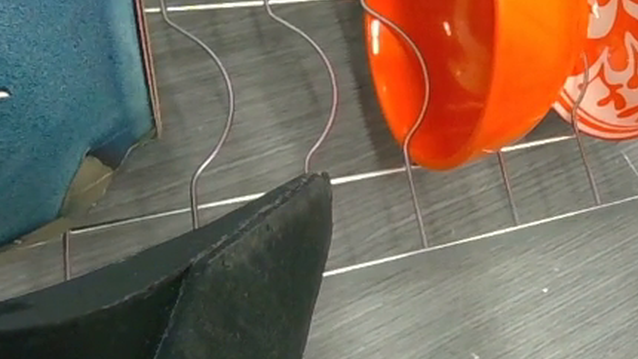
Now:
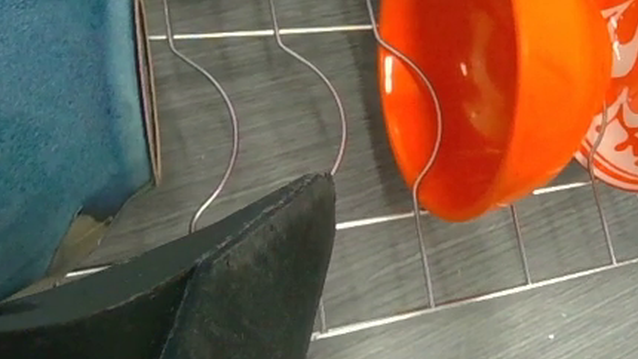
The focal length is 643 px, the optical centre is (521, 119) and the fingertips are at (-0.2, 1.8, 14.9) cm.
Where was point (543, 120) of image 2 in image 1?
[523, 70]
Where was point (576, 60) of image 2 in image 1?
[554, 13]
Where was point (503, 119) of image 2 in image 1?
[485, 73]
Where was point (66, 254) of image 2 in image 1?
[75, 198]
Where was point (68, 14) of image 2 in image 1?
out of view
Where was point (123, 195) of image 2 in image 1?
[127, 141]
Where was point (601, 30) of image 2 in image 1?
out of view
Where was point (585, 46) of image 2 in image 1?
[563, 3]
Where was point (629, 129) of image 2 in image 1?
[611, 86]
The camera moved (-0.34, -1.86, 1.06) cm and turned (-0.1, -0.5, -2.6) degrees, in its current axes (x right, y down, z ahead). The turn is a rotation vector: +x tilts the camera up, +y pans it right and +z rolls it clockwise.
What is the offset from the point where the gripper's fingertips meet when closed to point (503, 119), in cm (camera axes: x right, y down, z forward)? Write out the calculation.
Match in image 1: (485, 73)
Lens distortion: small
Corrected for the turn = (485, 73) rotated by (0.1, 0.5, 2.6) degrees = (493, 70)
Disparity in y = 70 − 119 = -49 px
Pixels from centre = 70 − 119 = -49 px
Depth = (focal length × move down − pixels from centre × move ahead) / disparity = (643 × (-1.86) − (-49) × 1.06) / (-49) = (-1195.98 − (-51.94)) / (-49) = -1144.04 / (-49) = 23.3 cm
Right of the camera = (x − centre x) × depth / focal length = (503 − 521) × 23.3 / 643 = -0.7 cm
Down from the camera = (y − centre y) × depth / focal length = (119 − 119) × 23.3 / 643 = 0.0 cm
Offset = (right, down, depth) − fingertips = (-0.7, 0.0, 23.3) − (-0.2, 1.8, 14.9) = (-0.5, -1.8, 8.4) cm
Between the fingers? no
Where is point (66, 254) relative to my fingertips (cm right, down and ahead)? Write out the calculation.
Match in image 1: (75, 198)
Lens distortion: small
Corrected for the turn = (75, 198) rotated by (0.1, 0.5, 2.6) degrees = (80, 176)
Disparity in y = 176 − 254 = -78 px
Pixels from centre = 176 − 119 = 57 px
Depth = (focal length × move down − pixels from centre × move ahead) / disparity = (643 × (-1.86) − 57 × 1.06) / (-78) = (-1195.98 − 60.42) / (-78) = -1256.4 / (-78) = 16.1 cm
Right of the camera = (x − centre x) × depth / focal length = (66 − 521) × 16.1 / 643 = -11.4 cm
Down from the camera = (y − centre y) × depth / focal length = (254 − 119) × 16.1 / 643 = 3.4 cm
Offset = (right, down, depth) − fingertips = (-11.4, 3.4, 16.1) − (-0.2, 1.8, 14.9) = (-11.2, 1.6, 1.2) cm
Between the fingers? no
